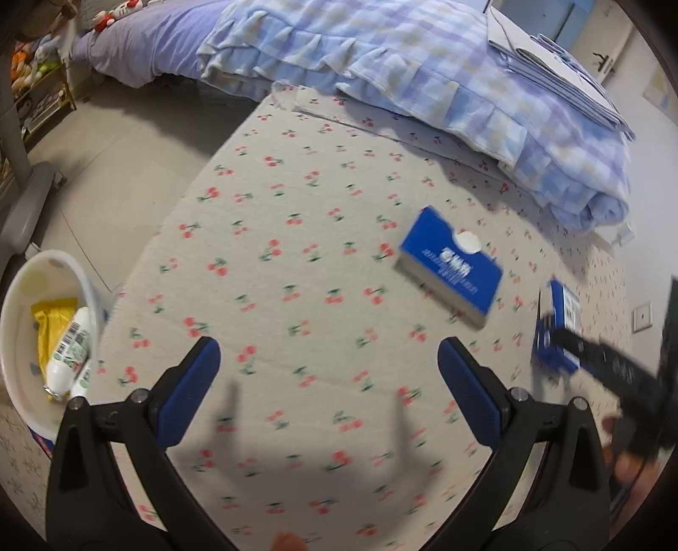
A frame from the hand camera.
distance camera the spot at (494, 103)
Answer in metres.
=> Approximately 0.190 meters.
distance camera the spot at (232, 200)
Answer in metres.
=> Approximately 0.197 meters.
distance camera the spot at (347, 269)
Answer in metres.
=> Approximately 0.189 meters.
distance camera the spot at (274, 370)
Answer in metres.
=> Approximately 0.152 meters.
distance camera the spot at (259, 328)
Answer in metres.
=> Approximately 0.161 meters.
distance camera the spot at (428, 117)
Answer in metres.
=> Approximately 0.227 meters.
